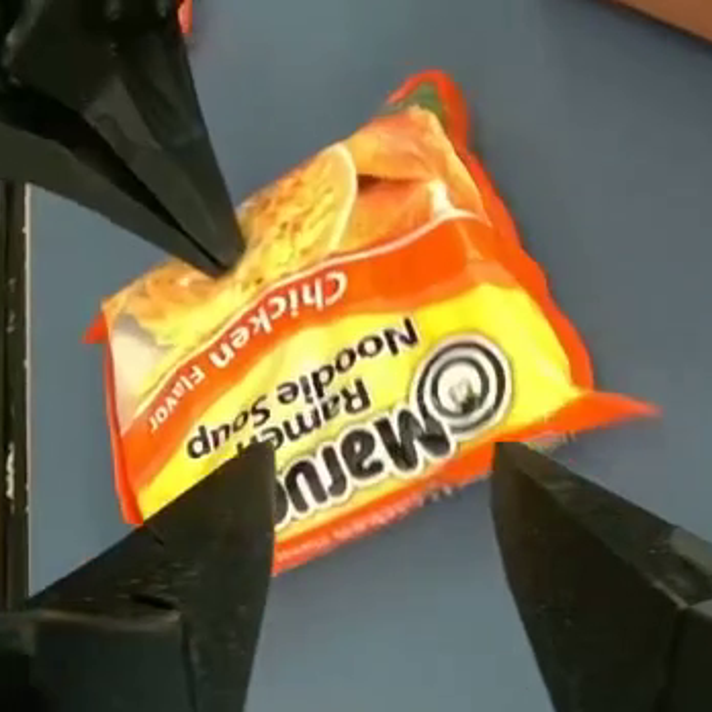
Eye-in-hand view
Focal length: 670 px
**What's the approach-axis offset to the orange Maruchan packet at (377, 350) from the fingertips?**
I'd say 5.4 centimetres.

